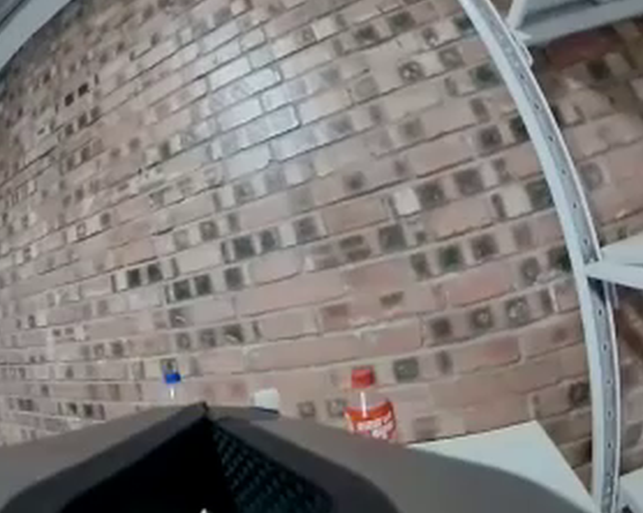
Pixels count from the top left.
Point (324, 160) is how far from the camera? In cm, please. roughly 71.7 cm
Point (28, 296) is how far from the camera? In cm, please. roughly 92.0 cm
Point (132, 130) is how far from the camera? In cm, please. roughly 82.6 cm
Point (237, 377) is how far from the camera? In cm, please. roughly 75.0 cm
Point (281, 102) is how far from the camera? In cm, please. roughly 73.6 cm
